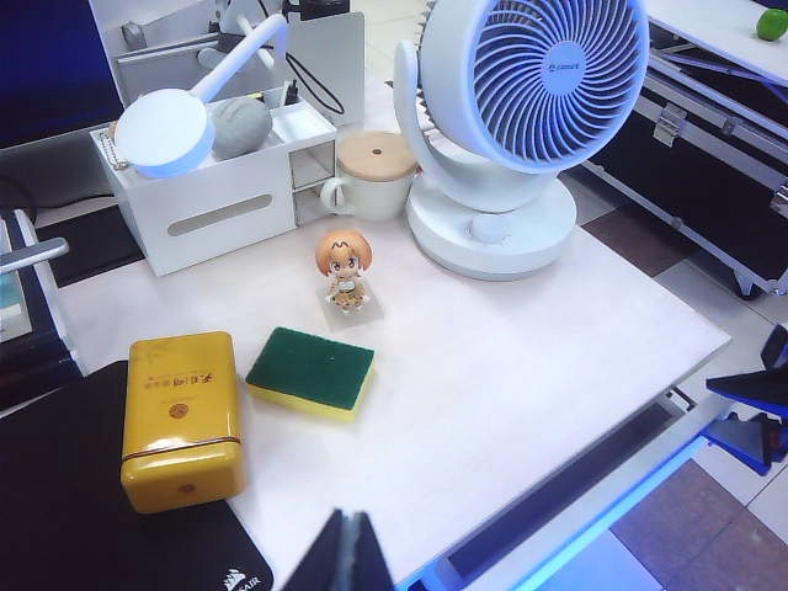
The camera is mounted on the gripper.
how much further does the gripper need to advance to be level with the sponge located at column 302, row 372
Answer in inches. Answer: 14.0 in
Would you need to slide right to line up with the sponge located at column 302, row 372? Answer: No
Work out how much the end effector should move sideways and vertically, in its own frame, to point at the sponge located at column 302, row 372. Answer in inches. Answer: Left 3.5 in and down 9.2 in
